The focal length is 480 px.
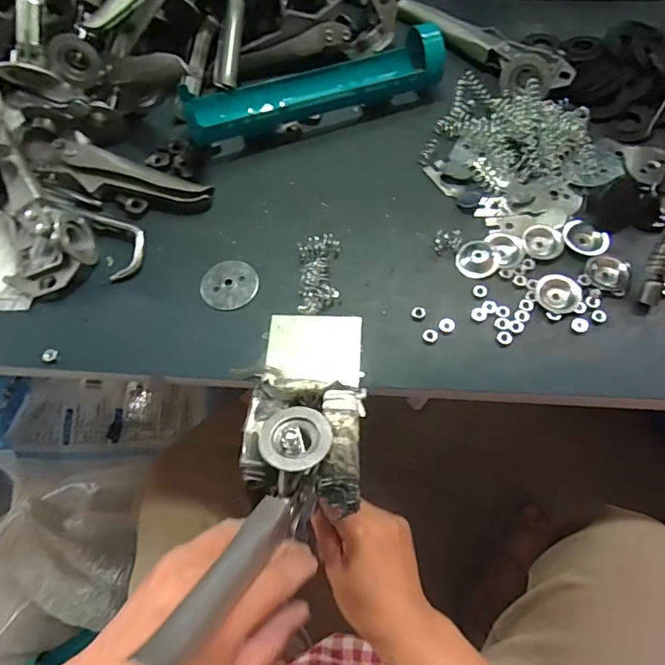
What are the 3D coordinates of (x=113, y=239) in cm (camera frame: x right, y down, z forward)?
(-19.6, -8.3, 43.0)

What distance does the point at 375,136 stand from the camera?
462 mm

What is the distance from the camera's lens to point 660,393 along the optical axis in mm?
344

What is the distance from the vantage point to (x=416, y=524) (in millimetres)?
873

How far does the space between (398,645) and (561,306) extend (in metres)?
0.27

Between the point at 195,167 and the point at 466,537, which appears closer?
the point at 195,167

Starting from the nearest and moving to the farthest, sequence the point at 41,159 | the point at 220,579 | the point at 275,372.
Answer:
the point at 220,579 → the point at 275,372 → the point at 41,159

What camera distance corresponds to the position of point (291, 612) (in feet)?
0.92

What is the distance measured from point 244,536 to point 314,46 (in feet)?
1.51

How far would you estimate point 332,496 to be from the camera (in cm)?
30.4

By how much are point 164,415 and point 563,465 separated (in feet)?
2.27

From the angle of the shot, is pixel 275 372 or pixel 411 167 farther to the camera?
pixel 411 167

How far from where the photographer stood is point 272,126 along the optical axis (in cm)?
44.9

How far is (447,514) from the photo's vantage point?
0.87 meters

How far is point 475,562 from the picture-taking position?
2.734 feet

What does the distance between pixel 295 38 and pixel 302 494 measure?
43.5 cm

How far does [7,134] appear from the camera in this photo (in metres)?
0.43

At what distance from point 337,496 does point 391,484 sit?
63.5 centimetres

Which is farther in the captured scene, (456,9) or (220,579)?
(456,9)

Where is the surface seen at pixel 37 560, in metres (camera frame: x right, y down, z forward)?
(-0.366, 0.283, 0.593)

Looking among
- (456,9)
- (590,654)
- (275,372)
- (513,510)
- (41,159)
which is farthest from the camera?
(513,510)

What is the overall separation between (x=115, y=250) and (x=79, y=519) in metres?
0.43

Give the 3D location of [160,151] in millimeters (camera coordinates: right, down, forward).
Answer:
(-165, -173, 458)
